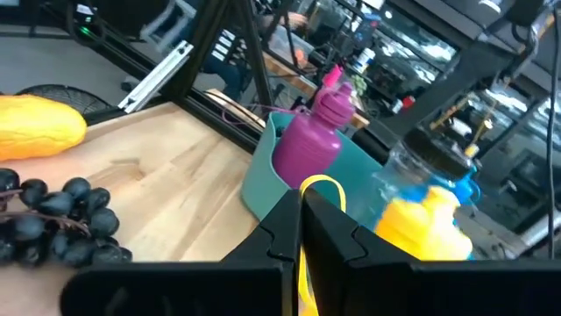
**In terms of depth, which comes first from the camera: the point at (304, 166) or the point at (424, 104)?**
the point at (304, 166)

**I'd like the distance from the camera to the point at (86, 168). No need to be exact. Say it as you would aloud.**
twenty-nine centimetres

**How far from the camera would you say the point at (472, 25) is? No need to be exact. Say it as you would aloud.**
three hundred ninety-four centimetres

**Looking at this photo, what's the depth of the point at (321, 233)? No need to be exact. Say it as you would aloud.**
eight centimetres

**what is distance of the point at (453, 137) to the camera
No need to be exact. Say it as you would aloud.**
twenty-seven centimetres

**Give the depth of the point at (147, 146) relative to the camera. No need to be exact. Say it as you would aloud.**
thirty-seven centimetres

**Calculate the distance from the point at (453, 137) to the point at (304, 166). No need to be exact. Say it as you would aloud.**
sixteen centimetres

